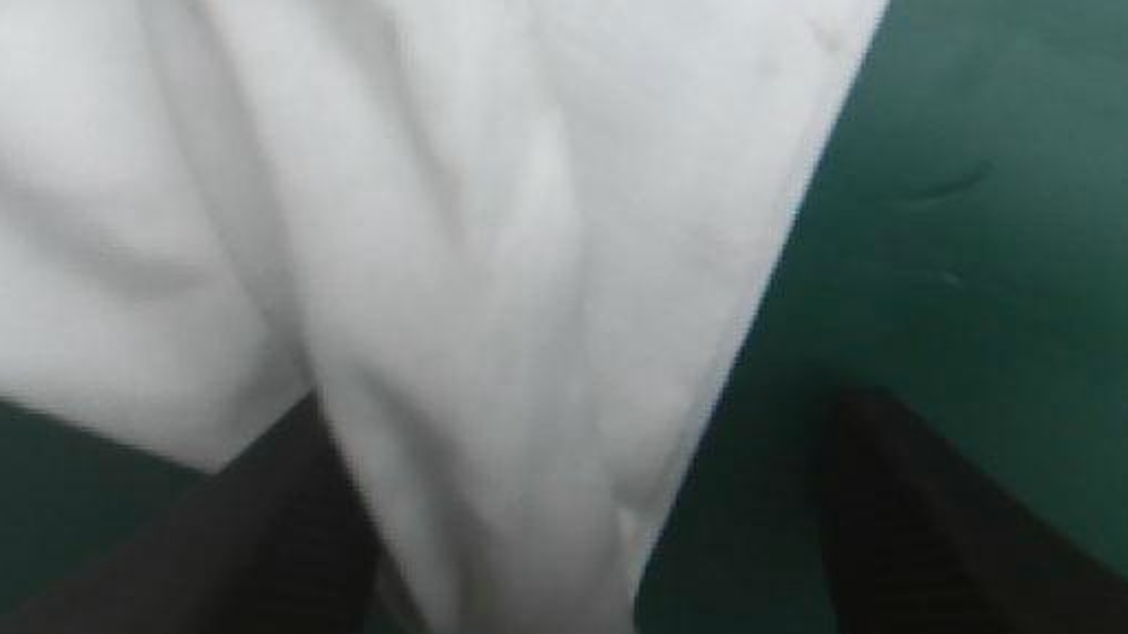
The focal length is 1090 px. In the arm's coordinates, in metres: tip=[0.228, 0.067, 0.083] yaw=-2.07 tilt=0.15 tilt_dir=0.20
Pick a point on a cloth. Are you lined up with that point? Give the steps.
Cloth: at (183, 7)
Spot straight below the gripper: (602, 461)
Error right in the image ≈ -0.042 m
Error up in the image ≈ 0.050 m
Image right, in the arm's axes = (cos(yaw), sin(yaw)) = (cos(-2.07), sin(-2.07)) = (-0.479, -0.878)
Image up, in the arm's axes = (-sin(yaw), cos(yaw)) = (0.878, -0.479)
Move = error right × image right + error up × image up = -0.042 × (-0.479, -0.878) + 0.050 × (0.878, -0.479) = (0.064, 0.013) m
Goal = tip + move = (0.228, 0.067) + (0.064, 0.013) = (0.292, 0.080) m
Distance to move = √(0.064² + 0.013²) = 0.065 m
Lined up (within 0.02 m)? 0.065 ≥ 0.02, so no
